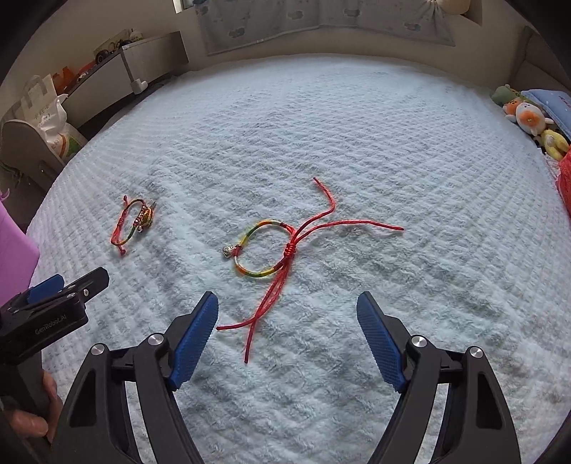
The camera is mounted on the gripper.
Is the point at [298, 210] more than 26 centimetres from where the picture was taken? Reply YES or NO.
NO
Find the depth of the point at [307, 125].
Looks like 26.8 centimetres.
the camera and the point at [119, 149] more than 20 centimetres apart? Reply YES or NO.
YES
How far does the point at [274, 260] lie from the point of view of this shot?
15.8 centimetres from the camera.
